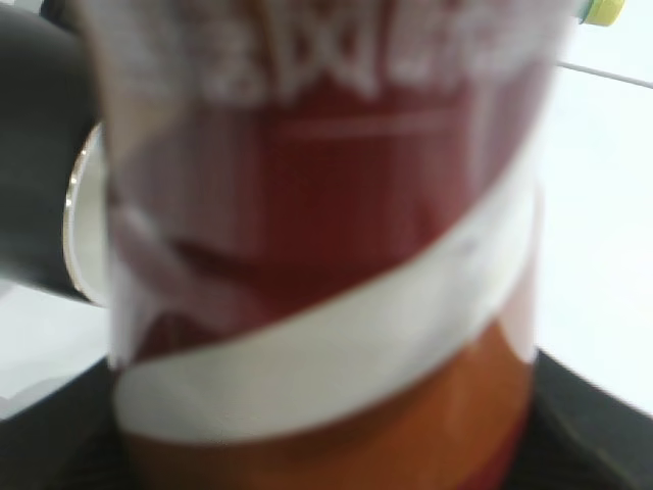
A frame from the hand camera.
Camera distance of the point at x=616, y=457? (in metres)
0.059 m
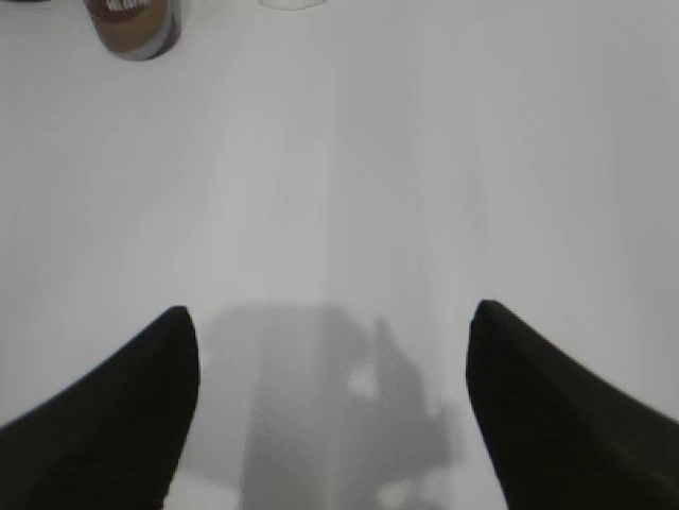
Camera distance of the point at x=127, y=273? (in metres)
0.285 m
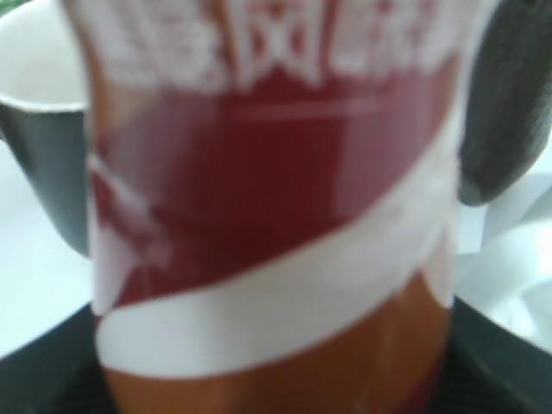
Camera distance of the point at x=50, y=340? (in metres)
0.076 m
